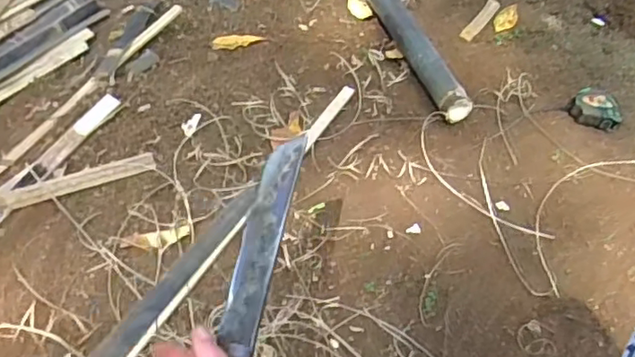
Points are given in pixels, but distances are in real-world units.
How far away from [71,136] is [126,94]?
4.48 inches

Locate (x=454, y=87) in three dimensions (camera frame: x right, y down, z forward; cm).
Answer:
(24.2, -16.1, 106.4)

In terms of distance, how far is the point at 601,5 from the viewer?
52.23 inches

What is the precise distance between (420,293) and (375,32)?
59.4cm

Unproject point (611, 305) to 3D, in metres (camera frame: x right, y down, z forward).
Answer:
(0.425, 0.184, 0.861)

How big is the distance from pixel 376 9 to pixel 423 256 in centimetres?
57.0

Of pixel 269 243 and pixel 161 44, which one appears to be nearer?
pixel 269 243

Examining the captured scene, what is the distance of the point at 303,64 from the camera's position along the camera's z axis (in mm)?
1186

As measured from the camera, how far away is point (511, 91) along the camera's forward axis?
1.12 metres

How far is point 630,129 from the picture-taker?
108.2 centimetres

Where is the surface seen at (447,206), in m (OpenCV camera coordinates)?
(0.210, 0.046, 0.980)

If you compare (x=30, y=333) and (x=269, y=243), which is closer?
(x=269, y=243)

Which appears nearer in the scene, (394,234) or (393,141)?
(394,234)

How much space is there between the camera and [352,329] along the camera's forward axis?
857 mm

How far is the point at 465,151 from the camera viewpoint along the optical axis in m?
1.04

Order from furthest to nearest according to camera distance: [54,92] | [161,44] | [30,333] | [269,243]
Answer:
[161,44], [54,92], [30,333], [269,243]

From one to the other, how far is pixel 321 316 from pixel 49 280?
1.260 feet

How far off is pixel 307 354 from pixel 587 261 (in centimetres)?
44.9

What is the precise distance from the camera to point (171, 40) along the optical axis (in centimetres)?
116.7

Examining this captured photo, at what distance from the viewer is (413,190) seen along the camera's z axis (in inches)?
39.14

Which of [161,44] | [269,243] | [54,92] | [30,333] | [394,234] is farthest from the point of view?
[161,44]

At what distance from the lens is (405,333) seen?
85.3cm

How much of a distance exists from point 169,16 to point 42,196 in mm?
396
